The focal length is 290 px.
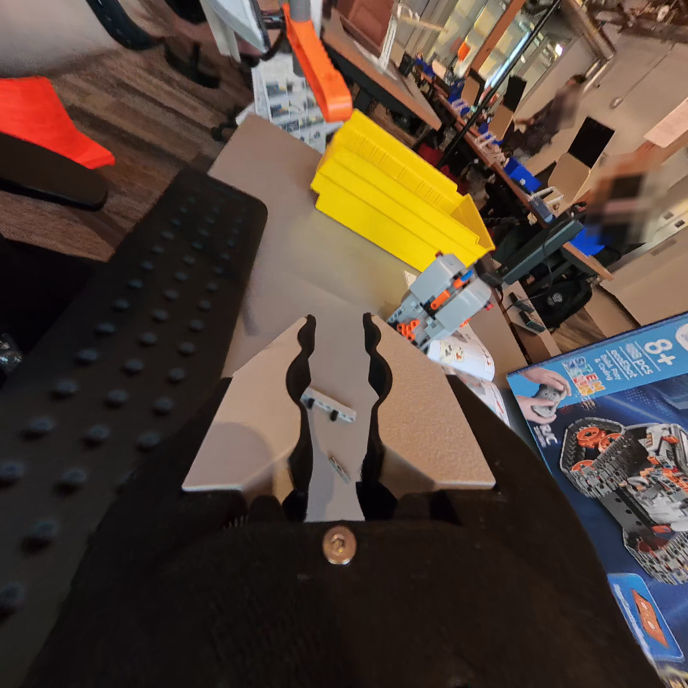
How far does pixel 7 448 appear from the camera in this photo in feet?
0.436

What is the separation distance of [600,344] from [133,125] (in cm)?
211.5

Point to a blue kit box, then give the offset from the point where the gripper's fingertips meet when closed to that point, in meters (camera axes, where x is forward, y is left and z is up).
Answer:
(614,447), offset (0.155, -0.290, -0.123)

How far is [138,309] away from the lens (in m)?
0.200

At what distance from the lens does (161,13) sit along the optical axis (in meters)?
0.189

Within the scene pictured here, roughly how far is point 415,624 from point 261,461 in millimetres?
42

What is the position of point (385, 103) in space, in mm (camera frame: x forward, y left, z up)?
(1395, -200, 1162)

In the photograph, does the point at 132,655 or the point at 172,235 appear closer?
the point at 132,655

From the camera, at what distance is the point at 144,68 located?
1852 mm

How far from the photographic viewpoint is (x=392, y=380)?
9.3 centimetres

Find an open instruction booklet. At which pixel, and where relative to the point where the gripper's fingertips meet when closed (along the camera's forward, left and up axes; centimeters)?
(465, 357), offset (24.8, -17.1, -3.2)

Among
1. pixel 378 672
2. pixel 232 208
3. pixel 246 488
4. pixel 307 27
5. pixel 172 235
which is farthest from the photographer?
pixel 232 208

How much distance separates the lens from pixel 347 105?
0.091 meters

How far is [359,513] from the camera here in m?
0.219

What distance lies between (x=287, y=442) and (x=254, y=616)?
0.034 metres

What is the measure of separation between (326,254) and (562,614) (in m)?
0.395

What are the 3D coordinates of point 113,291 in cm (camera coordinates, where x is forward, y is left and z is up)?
(20.0, 15.9, 3.6)

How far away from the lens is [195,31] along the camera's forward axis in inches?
7.80

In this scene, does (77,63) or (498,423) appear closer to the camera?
(498,423)

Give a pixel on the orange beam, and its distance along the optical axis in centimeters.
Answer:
(316, 63), 9.2 centimeters

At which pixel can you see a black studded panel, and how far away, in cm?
[130,335], 18.9 cm
